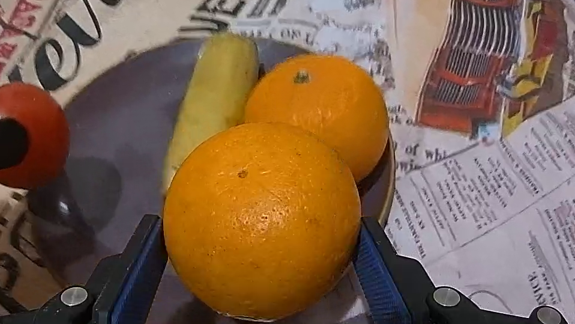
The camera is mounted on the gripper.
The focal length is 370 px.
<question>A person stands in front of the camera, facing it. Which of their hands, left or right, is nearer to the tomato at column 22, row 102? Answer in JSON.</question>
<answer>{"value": "right"}</answer>
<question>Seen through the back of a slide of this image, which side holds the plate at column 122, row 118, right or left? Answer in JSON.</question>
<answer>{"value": "right"}</answer>
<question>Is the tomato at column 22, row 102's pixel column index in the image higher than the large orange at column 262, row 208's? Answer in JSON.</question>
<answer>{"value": "no"}</answer>
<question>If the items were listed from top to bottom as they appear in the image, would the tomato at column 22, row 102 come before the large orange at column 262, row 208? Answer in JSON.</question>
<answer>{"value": "yes"}</answer>
